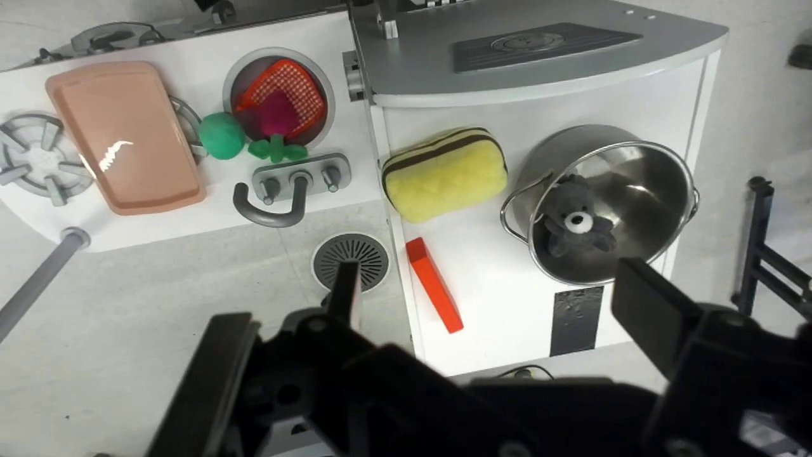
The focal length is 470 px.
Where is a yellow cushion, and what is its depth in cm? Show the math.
Location: (447, 185)
Edge pixels: (385, 195), (502, 153)
Size in the image = sqrt((502 - 385)^2 + (195 - 153)^2) = 124 px
True size ≈ 8.4 cm
Distance = focal length * true size / size in the image = 470 * 8.4 / 124 = 31.8 cm
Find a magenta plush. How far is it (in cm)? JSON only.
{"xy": [275, 113], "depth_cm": 71.1}
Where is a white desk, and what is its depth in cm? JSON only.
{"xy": [501, 273], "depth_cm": 42.8}
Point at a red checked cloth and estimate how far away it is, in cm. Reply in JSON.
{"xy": [298, 82], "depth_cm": 70.6}
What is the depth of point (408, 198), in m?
0.319
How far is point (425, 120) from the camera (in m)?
0.330
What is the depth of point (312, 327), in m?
0.114
